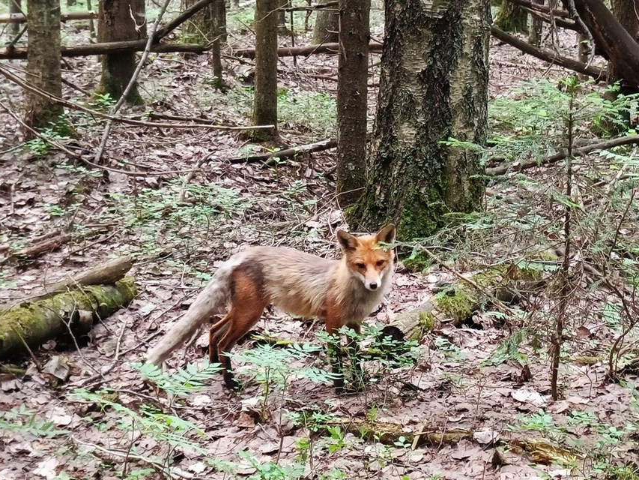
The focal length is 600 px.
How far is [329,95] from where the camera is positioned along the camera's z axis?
14.4 meters

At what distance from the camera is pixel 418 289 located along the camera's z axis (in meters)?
6.83

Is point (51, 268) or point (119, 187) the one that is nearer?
point (51, 268)

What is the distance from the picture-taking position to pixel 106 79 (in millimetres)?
12760

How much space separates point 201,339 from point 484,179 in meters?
3.68

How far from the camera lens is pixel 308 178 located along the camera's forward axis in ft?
34.4

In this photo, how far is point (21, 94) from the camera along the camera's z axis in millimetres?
13379

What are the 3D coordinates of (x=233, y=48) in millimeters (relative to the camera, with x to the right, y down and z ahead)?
(-2339, -5203, 16336)

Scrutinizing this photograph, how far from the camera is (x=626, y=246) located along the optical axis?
4.04 meters

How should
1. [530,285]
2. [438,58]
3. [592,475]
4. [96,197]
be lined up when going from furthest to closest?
1. [96,197]
2. [438,58]
3. [530,285]
4. [592,475]

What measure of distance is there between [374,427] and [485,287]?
141cm

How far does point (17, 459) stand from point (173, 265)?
3.27 metres

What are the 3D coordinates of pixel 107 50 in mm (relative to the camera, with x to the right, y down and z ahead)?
(-4338, -3873, 12344)

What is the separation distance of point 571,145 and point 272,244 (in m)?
4.74

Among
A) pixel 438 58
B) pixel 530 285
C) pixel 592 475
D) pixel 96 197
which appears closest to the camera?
pixel 592 475

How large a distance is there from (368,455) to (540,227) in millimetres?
2036

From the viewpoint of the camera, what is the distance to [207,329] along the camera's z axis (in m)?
6.86

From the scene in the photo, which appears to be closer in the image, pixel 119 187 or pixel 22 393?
pixel 22 393

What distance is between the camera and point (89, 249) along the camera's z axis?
322 inches

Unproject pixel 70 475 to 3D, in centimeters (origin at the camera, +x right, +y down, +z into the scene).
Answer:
(-184, 174, 446)

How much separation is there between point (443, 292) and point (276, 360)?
1.79 m

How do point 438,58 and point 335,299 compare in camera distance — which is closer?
point 335,299

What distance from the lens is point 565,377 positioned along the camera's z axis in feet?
16.9
